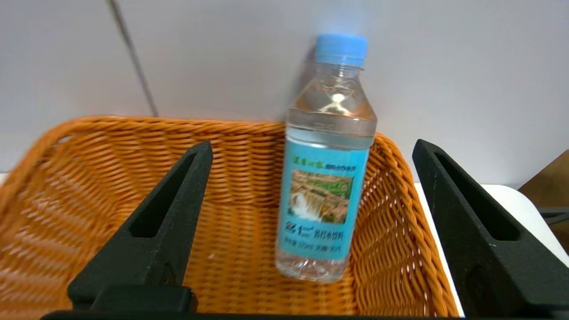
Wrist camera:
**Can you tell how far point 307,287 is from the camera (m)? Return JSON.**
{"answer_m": 0.246}

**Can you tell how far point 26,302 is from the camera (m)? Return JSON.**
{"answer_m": 0.189}

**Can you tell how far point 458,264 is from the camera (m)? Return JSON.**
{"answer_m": 0.092}

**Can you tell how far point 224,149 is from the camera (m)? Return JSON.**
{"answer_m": 0.258}

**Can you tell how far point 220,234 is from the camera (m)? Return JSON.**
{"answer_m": 0.274}

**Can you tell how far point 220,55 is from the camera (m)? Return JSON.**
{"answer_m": 0.207}

